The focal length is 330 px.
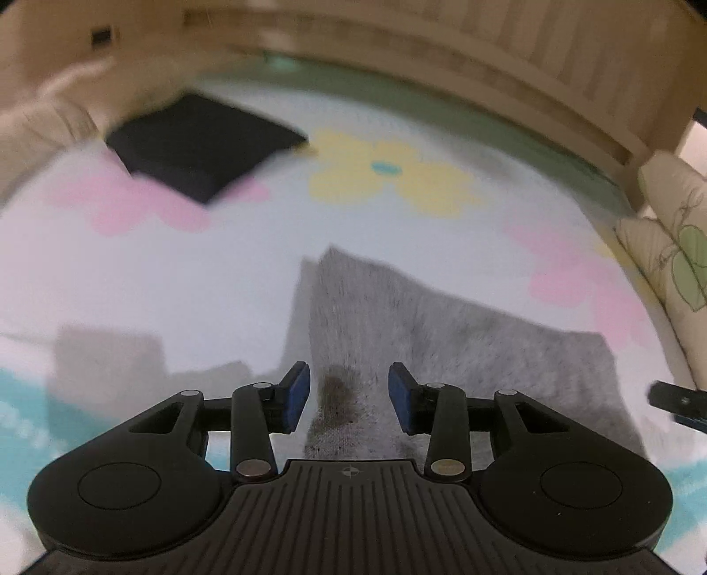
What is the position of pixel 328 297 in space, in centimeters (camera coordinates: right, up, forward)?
(-1.7, -0.3, 25.2)

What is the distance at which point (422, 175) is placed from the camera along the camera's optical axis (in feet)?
1.462

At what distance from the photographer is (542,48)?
678mm

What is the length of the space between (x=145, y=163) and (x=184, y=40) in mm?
753

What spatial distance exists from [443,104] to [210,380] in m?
0.915

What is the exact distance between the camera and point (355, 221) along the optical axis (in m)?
0.335

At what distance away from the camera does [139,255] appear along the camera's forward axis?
25.2cm

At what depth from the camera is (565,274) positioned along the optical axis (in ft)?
1.139

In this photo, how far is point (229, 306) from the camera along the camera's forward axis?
0.773 ft

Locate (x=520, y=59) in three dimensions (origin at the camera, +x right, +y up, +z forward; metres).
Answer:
(0.526, 0.721, 0.717)

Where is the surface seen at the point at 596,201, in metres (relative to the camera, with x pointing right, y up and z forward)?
(0.606, 0.226, 0.616)

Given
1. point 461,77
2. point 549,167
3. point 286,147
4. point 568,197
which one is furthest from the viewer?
point 461,77

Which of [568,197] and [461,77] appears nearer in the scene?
[568,197]

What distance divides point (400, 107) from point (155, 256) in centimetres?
65.8

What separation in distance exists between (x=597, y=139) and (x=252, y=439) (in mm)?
1257

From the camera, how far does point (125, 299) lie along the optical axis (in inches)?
8.63

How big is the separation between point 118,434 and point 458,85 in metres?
1.088

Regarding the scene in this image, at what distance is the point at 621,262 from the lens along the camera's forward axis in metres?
0.429

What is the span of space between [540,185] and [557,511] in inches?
26.04

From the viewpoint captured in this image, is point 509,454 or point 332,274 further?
point 332,274

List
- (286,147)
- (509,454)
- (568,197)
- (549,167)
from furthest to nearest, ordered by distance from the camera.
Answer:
(549,167) > (568,197) > (286,147) > (509,454)

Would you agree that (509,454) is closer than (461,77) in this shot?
Yes

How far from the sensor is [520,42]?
0.686 m
